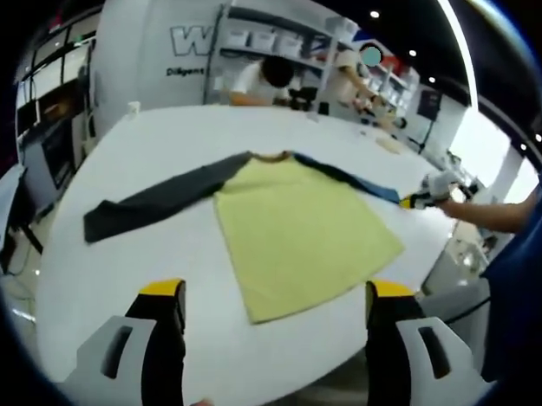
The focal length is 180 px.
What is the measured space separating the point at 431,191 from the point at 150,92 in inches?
116.95

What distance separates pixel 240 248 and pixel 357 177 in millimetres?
438

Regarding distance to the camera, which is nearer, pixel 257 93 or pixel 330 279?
pixel 330 279

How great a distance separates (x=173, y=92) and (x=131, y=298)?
8.985ft

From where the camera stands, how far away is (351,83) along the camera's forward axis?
128.1 centimetres

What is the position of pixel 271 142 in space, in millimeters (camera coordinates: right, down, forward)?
(2, -221, 647)

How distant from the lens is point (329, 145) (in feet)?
2.54

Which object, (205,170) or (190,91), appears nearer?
(205,170)

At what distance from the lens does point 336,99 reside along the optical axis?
136.0cm

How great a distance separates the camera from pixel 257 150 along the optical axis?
570 mm

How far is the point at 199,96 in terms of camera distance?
2170 mm

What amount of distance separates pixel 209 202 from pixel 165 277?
0.578 ft

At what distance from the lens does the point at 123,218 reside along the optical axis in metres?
0.26

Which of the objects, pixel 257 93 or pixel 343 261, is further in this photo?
pixel 257 93

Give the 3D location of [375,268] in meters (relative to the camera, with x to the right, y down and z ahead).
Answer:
(0.202, 0.128, 0.302)

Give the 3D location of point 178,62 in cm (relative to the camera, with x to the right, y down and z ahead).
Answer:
(-129.0, -192.6, 174.0)

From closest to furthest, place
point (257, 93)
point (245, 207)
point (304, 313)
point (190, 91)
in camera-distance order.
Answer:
point (304, 313), point (245, 207), point (257, 93), point (190, 91)

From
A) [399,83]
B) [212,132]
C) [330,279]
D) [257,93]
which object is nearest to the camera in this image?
[330,279]

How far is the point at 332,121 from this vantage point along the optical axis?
125.6 centimetres

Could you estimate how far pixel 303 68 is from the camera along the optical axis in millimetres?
2391

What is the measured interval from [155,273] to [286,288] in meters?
0.20

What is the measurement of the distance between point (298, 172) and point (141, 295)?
47.4 centimetres

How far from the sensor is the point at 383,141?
1229mm
